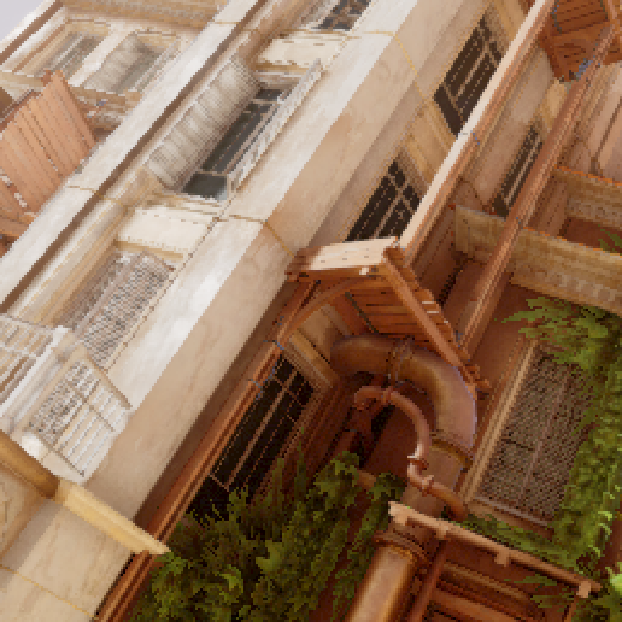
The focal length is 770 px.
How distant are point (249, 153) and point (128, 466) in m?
4.56

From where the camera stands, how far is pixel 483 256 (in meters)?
11.7

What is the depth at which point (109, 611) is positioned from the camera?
25.3ft

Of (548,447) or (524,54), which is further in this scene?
(524,54)

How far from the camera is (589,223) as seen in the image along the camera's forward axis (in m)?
15.2

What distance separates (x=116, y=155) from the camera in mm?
11489

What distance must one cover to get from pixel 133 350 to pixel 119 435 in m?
1.21

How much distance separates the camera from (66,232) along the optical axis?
10.7m

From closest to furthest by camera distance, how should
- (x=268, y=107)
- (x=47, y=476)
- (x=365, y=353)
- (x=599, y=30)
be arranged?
1. (x=47, y=476)
2. (x=365, y=353)
3. (x=268, y=107)
4. (x=599, y=30)

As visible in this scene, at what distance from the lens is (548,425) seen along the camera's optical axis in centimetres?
1038

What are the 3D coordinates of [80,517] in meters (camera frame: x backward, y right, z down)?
(-7.65, -2.23, 2.05)

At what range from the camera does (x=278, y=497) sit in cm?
945

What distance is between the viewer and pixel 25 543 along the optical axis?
7.38 m

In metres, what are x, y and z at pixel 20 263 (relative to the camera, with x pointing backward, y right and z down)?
(-10.49, -3.64, -0.52)

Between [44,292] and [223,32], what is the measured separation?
529 cm

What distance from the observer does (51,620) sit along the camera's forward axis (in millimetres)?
7387

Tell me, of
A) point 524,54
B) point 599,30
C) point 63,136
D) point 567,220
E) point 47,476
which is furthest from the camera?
point 63,136

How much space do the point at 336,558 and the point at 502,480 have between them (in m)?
2.68

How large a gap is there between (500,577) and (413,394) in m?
2.74

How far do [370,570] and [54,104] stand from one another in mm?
13021

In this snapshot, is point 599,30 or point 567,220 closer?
point 599,30

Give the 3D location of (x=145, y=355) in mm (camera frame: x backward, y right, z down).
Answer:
(-8783, -1782, 538)

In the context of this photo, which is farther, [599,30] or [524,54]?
[599,30]
